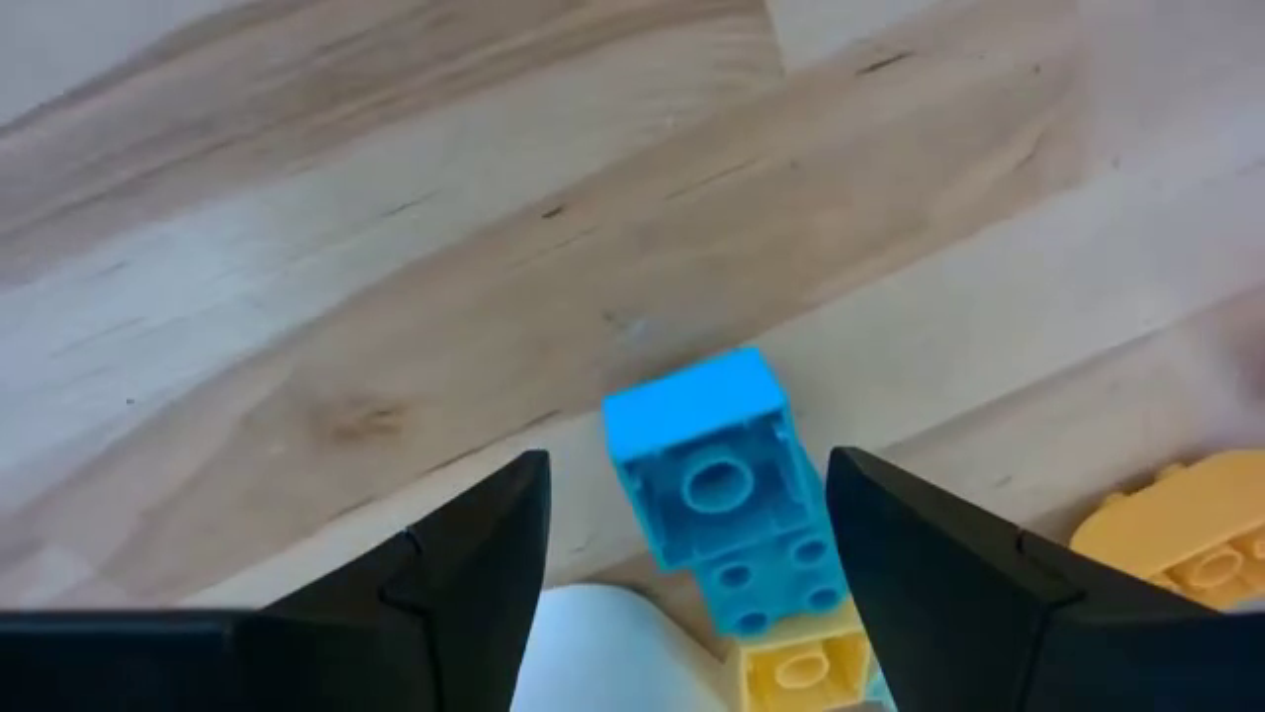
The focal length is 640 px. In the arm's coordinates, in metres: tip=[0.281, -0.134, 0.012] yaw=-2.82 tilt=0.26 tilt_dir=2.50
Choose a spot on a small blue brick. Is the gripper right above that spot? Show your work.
Small blue brick: at (718, 477)
Spot straight below the gripper: (691, 455)
Error right in the picture: about 0.006 m
Error up in the picture: about -0.008 m
Picture right, in the arm's axes = (cos(yaw), sin(yaw)) = (cos(-2.82), sin(-2.82)) = (-0.949, -0.316)
Picture up, in the arm's axes = (-sin(yaw), cos(yaw)) = (0.316, -0.949)
Move = error right * picture right + error up * picture up = 0.006 * (-0.949, -0.316) + (-0.008) * (0.316, -0.949) = (-0.008, 0.006) m
New position = tip + move = (0.281, -0.134) + (-0.008, 0.006) = (0.273, -0.128) m
Distance to move = sqrt((-0.008)^2 + 0.006^2) = 0.010 m
Lined up (within 0.02 m)? 0.010 < 0.02, so yes
